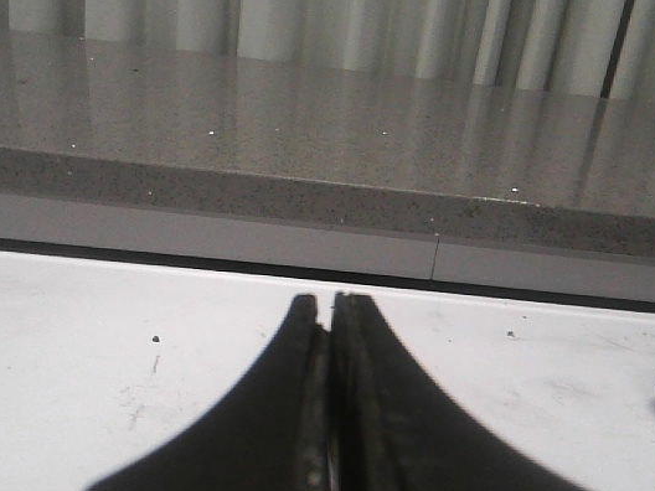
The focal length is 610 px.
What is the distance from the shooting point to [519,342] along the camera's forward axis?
1.646ft

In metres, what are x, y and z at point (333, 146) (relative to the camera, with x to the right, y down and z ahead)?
(0.006, -0.102, 0.624)

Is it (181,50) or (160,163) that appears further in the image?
(181,50)

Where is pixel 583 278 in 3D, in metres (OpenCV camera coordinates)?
(0.231, 0.029, 0.553)

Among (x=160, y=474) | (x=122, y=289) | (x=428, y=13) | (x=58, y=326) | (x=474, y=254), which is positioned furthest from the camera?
(x=428, y=13)

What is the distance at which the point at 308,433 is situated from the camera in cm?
7.7

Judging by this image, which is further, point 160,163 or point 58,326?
point 160,163

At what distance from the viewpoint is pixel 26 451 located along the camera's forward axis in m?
0.348

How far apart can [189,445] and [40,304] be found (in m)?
0.460

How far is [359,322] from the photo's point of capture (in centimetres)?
10.8

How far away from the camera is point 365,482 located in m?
0.073

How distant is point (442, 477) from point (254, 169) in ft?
1.586

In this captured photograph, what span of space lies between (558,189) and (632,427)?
0.232m

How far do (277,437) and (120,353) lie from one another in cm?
39.2

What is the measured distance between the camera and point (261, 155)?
0.573m

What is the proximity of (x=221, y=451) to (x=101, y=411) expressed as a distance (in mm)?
347

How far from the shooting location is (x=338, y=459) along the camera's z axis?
9.4 centimetres

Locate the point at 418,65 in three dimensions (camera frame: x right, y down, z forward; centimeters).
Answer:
(17.0, -33.6, 111.0)

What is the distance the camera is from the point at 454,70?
1.139m

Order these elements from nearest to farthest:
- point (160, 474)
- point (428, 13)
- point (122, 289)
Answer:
point (160, 474)
point (122, 289)
point (428, 13)

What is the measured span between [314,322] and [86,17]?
116.6 cm

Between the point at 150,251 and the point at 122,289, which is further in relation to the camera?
the point at 150,251

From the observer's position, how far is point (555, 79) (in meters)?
1.143
